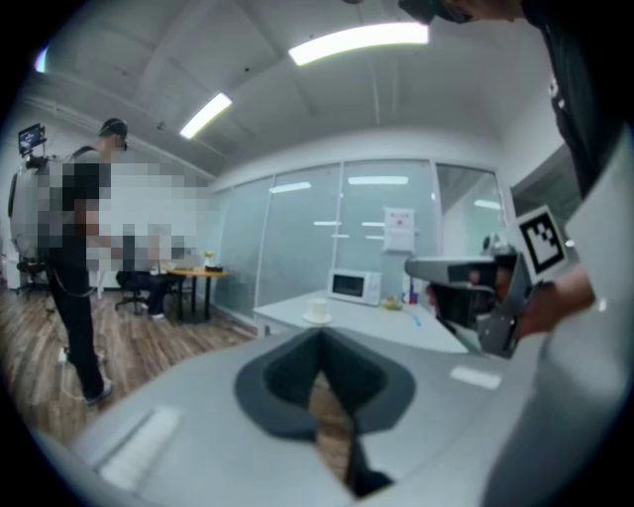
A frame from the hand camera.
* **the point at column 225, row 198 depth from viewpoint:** 2.54 m
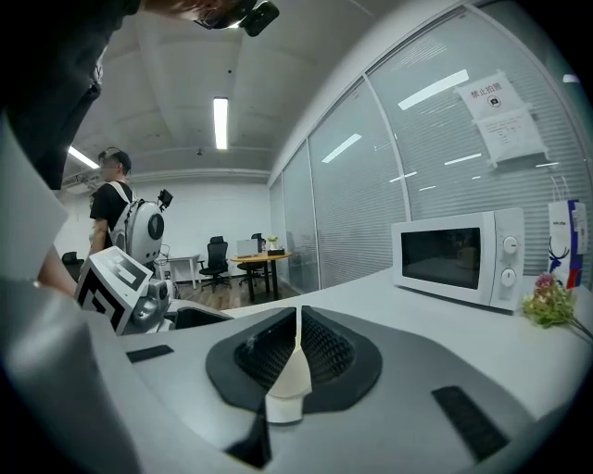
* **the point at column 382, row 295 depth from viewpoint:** 0.42 m
